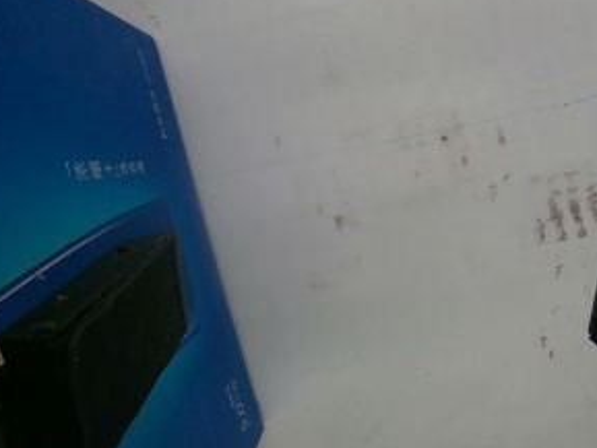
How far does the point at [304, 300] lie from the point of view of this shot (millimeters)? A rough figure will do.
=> 276 mm
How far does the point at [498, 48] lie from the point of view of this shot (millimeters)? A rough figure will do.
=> 235 mm
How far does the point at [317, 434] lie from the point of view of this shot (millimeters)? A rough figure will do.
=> 291 mm
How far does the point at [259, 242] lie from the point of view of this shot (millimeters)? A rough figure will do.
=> 273 mm
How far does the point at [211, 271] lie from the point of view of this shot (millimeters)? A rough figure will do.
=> 268 mm
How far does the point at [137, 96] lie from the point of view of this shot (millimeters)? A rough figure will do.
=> 221 mm
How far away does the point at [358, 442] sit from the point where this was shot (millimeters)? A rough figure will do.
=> 288 mm
